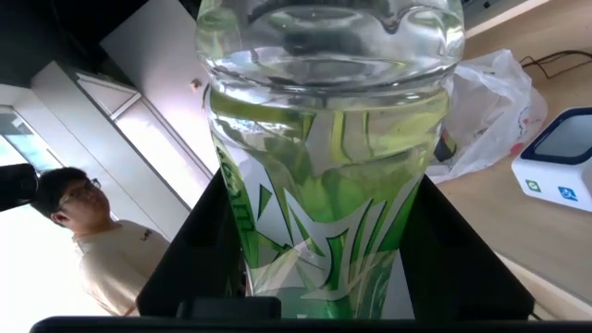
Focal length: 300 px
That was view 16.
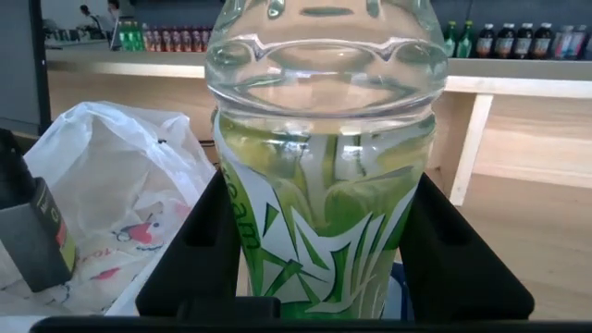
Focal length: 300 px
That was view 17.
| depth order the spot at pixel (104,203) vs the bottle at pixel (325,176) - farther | the spot at pixel (104,203) |
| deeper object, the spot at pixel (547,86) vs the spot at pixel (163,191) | the spot at pixel (163,191) |
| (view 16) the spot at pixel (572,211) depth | 35 centimetres |
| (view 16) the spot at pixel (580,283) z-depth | 29 centimetres |
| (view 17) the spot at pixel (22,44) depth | 38 centimetres |
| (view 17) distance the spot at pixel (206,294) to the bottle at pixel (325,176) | 4 centimetres |
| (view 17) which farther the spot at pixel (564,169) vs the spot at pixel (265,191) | the spot at pixel (564,169) |
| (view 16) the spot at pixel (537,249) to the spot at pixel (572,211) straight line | 6 centimetres |
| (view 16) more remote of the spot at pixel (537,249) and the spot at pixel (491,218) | the spot at pixel (491,218) |
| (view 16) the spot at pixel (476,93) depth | 69 centimetres |
